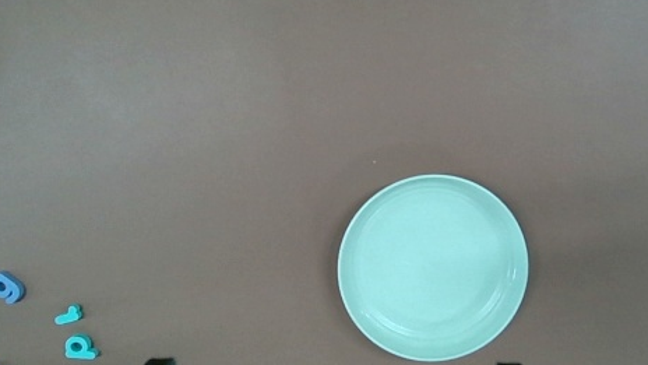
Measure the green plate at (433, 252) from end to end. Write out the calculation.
True size: about 19.6 cm
Edges: (338, 267), (527, 267)
Size in the image = 527 - 338 = 189 px
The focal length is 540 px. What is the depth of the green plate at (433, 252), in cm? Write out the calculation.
Depth = focal length * true size / size in the image = 540 * 19.6 / 189 = 56.0 cm
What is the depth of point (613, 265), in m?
0.587
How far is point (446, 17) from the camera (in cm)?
55.3
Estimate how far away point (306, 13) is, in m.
0.549
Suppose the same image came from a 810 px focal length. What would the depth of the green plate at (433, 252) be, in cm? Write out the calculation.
Depth = focal length * true size / size in the image = 810 * 19.6 / 189 = 84.0 cm
